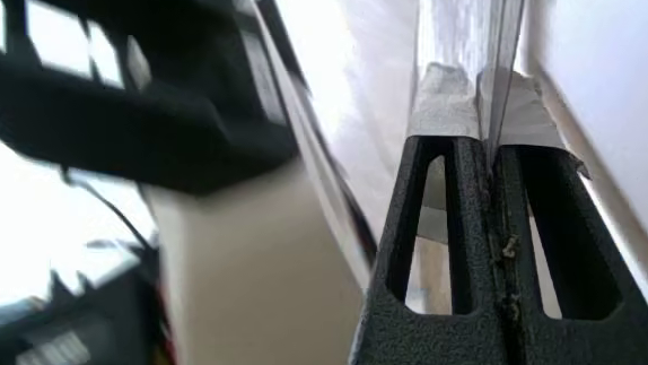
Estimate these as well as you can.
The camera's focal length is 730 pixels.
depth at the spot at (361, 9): 188.5 centimeters.
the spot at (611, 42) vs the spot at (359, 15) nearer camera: The spot at (611, 42).
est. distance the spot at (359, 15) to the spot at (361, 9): 1.9 centimeters.
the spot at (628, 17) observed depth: 90.2 centimeters.
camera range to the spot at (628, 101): 100.6 centimeters.
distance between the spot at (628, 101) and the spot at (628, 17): 14.9 centimeters.
